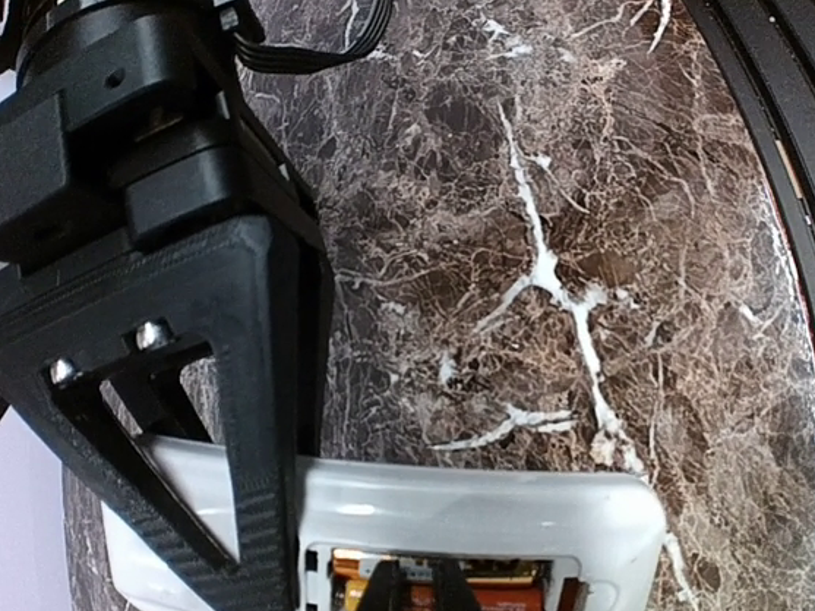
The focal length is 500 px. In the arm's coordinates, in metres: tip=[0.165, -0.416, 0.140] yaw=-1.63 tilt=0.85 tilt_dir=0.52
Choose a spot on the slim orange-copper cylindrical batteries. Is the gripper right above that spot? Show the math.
Slim orange-copper cylindrical batteries: pixel (499, 601)
Going straight down, the gripper lands at: (575, 502)
Gap right in the image ≈ 0.013 m, after correcting for the viewing angle (in raw pixels, the point is left of the landing spot)
Gap up in the image ≈ -0.006 m
Image right, in the arm's axes = (cos(yaw), sin(yaw)) = (cos(-1.63), sin(-1.63)) = (-0.059, -0.998)
Image up, in the arm's axes = (-sin(yaw), cos(yaw)) = (0.998, -0.059)
Move = gap right × image right + gap up × image up = 0.013 × (-0.059, -0.998) + (-0.006) × (0.998, -0.059) = (-0.007, -0.013) m
New position = tip + move = (0.165, -0.416) + (-0.007, -0.013) = (0.158, -0.429) m
Length of the move = √((-0.007)² + (-0.013)²) = 0.015 m
Lined up (within 0.02 m)? 0.015 < 0.02, so yes
